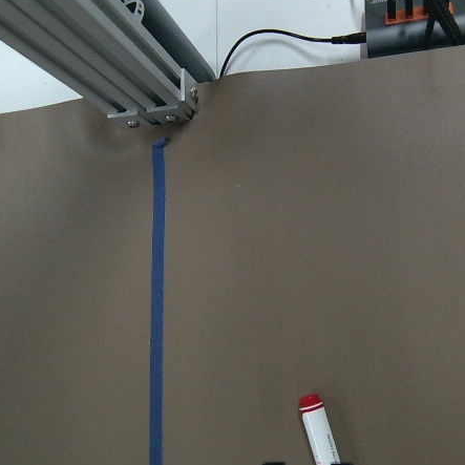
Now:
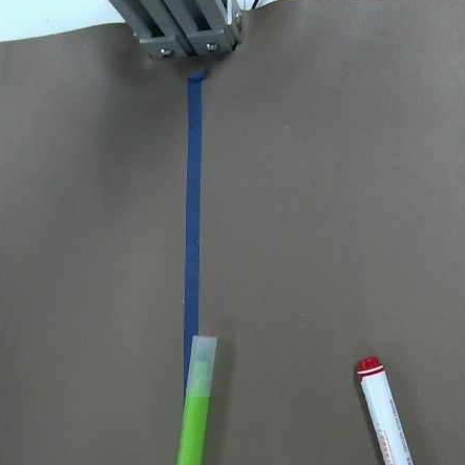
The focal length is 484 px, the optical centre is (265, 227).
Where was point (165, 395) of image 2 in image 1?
[134, 429]
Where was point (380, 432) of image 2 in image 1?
[319, 464]
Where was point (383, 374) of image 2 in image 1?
[322, 410]
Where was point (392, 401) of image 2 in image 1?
[330, 435]
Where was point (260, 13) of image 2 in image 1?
[214, 86]
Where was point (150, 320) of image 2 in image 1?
[121, 361]
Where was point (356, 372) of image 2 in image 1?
[298, 408]
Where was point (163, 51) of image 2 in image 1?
[129, 123]
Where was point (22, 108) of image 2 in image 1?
[13, 173]
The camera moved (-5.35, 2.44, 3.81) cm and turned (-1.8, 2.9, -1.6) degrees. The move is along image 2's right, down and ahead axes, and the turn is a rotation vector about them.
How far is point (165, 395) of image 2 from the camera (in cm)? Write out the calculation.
Match in image 1: (134, 429)
Lens distortion: small
Without the rotation = (134, 429) rotated by (1.8, -2.9, 1.6) degrees = (104, 410)
Disparity in x = 104 - 165 = -61 px
Pixels from centre = 104 - 265 = -161 px
Depth = (focal length · move right - pixels from centre · move ahead) / disparity = (484 · (-5.35) - (-161) · 3.81) / (-61) = (-2589.4 - (-613.41)) / (-61) = -1975.99 / (-61) = 32.4 cm
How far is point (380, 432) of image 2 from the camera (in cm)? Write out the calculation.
Match in image 1: (319, 464)
Lens distortion: small
Without the rotation = (319, 464) rotated by (1.8, -2.9, 1.6) degrees = (287, 446)
Disparity in x = 287 - 380 = -93 px
Pixels from centre = 287 - 265 = 22 px
Depth = (focal length · move right - pixels from centre · move ahead) / disparity = (484 · (-5.35) - 22 · 3.81) / (-93) = (-2589.4 - 83.82) / (-93) = -2673.22 / (-93) = 28.7 cm
